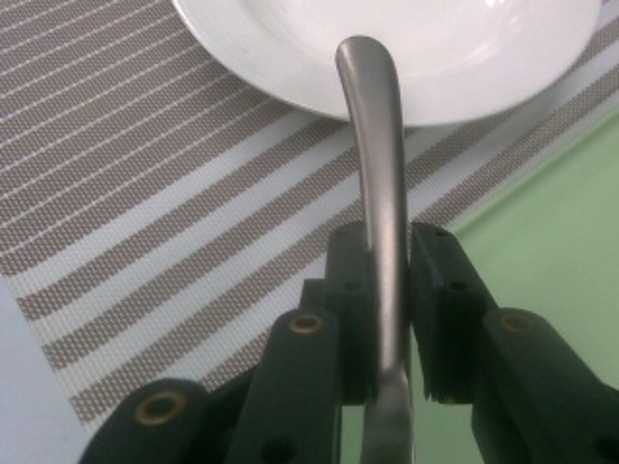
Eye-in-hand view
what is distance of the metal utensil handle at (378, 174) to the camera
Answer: 9.7 centimeters
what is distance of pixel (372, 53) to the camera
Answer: 11.4 centimeters
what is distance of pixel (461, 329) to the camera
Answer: 7.2 centimeters
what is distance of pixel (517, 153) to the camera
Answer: 19.5 centimeters
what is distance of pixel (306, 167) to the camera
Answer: 19.5 centimeters
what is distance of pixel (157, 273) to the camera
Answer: 17.9 centimeters
